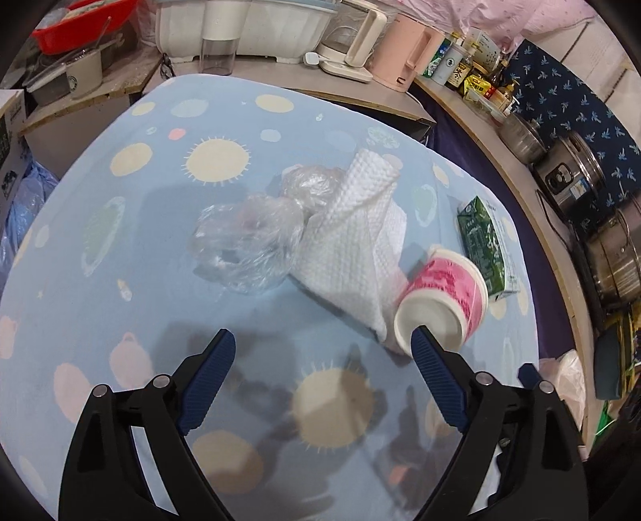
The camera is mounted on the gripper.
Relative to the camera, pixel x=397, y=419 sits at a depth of 15.6 cm.
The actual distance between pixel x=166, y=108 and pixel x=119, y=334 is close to 26.4 cm.
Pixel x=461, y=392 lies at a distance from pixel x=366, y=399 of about 11.0 cm.
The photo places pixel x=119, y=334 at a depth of 11.8 cm.
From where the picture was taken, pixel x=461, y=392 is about 6.3 cm away.
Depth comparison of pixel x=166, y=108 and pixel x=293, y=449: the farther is pixel x=166, y=108.
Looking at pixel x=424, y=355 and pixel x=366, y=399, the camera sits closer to pixel x=424, y=355.
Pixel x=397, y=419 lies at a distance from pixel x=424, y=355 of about 10.3 cm.
